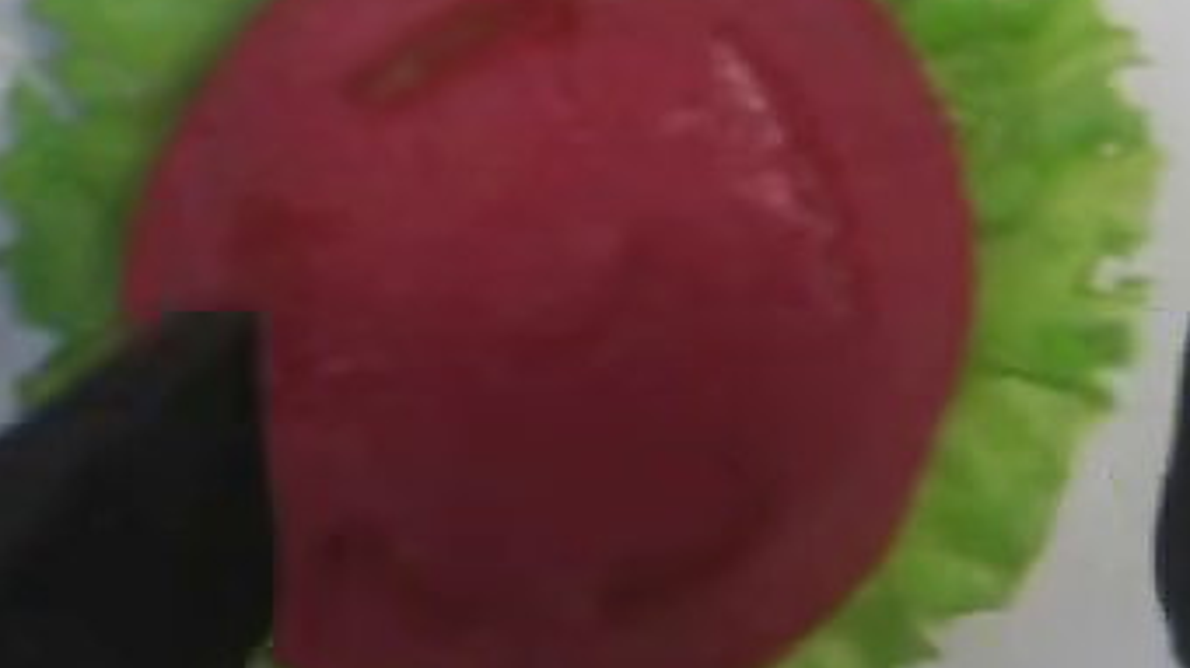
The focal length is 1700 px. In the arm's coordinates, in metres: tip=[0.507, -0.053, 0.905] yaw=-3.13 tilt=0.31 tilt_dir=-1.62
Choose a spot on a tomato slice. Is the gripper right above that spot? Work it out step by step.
Tomato slice: at (554, 285)
Where the gripper would land: (717, 351)
Offset right in the picture ≈ -0.014 m
Offset up in the picture ≈ 0.006 m
Picture right, in the arm's axes = (cos(yaw), sin(yaw)) = (cos(-3.13), sin(-3.13)) = (-1.000, -0.012)
Picture up, in the arm's axes = (-sin(yaw), cos(yaw)) = (0.012, -1.000)
Move = offset right · picture right + offset up · picture up = -0.014 · (-1.000, -0.012) + 0.006 · (0.012, -1.000) = (0.014, -0.006) m
New position = tip + move = (0.507, -0.053) + (0.014, -0.006) = (0.521, -0.059) m
Length of the move = √(0.014² + (-0.006)²) = 0.015 m
Lined up (within 0.02 m)? 0.015 < 0.02, so yes
